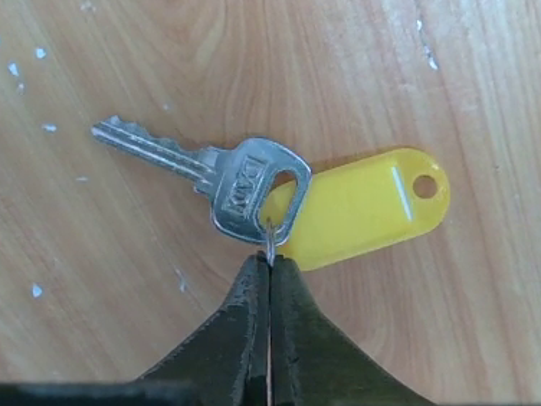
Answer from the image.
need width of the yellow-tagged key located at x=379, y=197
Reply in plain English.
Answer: 0.024 m wide.
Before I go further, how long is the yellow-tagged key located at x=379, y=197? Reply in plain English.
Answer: Probably 0.040 m.
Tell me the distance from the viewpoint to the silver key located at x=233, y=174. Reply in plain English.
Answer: 0.153 m.
